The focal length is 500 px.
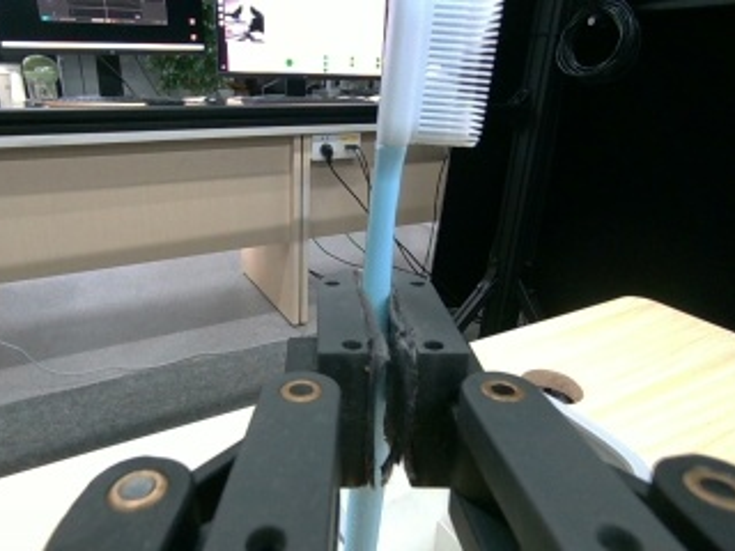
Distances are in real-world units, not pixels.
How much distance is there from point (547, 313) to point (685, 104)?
2.133 ft

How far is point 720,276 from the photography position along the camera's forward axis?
3.698 ft

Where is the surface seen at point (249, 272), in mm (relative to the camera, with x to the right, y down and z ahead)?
(-522, -15, 2163)

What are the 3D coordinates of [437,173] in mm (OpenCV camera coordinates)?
(254, -375, 1858)

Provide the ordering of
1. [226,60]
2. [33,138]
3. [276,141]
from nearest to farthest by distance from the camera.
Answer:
[33,138], [276,141], [226,60]

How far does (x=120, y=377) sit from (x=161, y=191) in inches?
22.96

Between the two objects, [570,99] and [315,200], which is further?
[315,200]

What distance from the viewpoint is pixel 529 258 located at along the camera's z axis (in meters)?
1.490

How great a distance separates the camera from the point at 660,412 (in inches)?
16.21

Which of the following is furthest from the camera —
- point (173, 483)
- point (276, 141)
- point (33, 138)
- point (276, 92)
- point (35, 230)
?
point (276, 92)

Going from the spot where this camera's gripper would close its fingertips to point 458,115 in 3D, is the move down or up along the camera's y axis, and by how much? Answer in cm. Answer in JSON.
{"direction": "up", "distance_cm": 3.7}

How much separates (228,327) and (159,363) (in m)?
0.304

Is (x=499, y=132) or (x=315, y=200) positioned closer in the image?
(x=499, y=132)

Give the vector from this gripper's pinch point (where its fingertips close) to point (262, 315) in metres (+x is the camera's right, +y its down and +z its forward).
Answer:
(-0.405, 0.147, 1.783)

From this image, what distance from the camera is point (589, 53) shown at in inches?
47.56

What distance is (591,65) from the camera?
121.5 cm

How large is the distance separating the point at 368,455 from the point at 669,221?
1.308 metres

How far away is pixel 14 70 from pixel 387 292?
69.77 inches

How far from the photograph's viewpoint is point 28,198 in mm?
1213

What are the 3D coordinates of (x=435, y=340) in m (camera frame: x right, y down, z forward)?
(0.011, 0.011, 0.082)

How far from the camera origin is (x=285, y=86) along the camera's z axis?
5.977 feet

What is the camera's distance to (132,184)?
4.392ft

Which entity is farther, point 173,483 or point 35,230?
point 35,230

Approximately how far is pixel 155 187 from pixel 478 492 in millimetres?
1468

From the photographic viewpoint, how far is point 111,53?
5.186 feet

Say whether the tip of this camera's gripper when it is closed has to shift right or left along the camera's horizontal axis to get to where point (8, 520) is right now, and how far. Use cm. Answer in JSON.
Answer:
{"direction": "left", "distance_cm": 20.8}

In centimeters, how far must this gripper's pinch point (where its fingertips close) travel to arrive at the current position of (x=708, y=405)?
42.8
